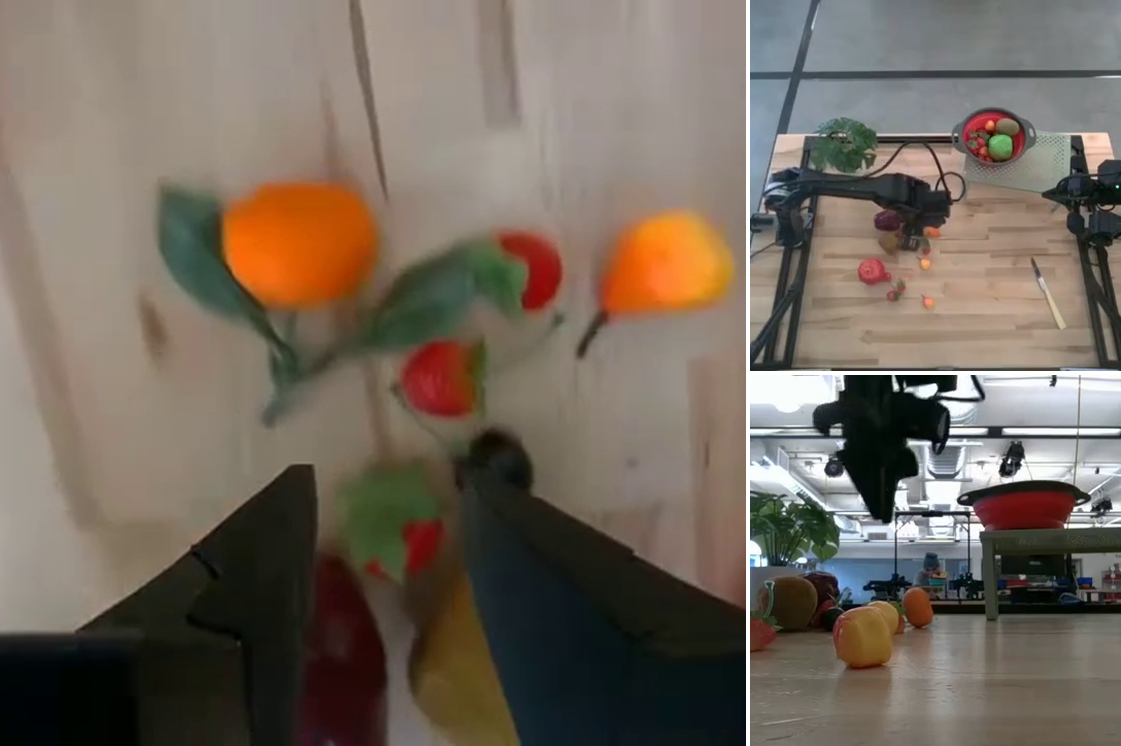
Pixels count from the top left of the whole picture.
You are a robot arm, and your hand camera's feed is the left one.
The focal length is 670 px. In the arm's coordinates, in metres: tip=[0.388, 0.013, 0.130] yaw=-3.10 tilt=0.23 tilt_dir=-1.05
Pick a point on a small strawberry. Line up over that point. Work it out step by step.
Small strawberry: at (390, 517)
Going straight down, the gripper lands at: (398, 390)
Offset right in the picture ≈ -0.002 m
Offset up in the picture ≈ -0.039 m
Picture right, in the arm's axes = (cos(yaw), sin(yaw)) = (cos(-3.10), sin(-3.10)) = (-0.999, -0.042)
Picture up, in the arm's axes = (-sin(yaw), cos(yaw)) = (0.042, -0.999)
Move = offset right × picture right + offset up × picture up = -0.002 × (-0.999, -0.042) + (-0.039) × (0.042, -0.999) = (0.000, 0.039) m
Goal = tip + move = (0.388, 0.013) + (0.000, 0.039) = (0.388, 0.052) m
Distance to move = √(0.000² + 0.039²) = 0.039 m
Lined up before moving (within 0.02 m)? 0.039 ≥ 0.02, so no
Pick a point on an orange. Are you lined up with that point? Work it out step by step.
Orange: at (297, 240)
Going straight down, the gripper lands at: (398, 390)
Offset right in the picture ≈ -0.027 m
Offset up in the picture ≈ 0.045 m
Picture right, in the arm's axes = (cos(yaw), sin(yaw)) = (cos(-3.10), sin(-3.10)) = (-0.999, -0.042)
Picture up, in the arm's axes = (-sin(yaw), cos(yaw)) = (0.042, -0.999)
Move = offset right × picture right + offset up × picture up = -0.027 × (-0.999, -0.042) + 0.045 × (0.042, -0.999) = (0.029, -0.044) m
Goal = tip + move = (0.388, 0.013) + (0.029, -0.044) = (0.417, -0.031) m
Distance to move = √(0.029² + (-0.044)²) = 0.053 m
Lined up (within 0.02 m)? 0.053 ≥ 0.02, so no
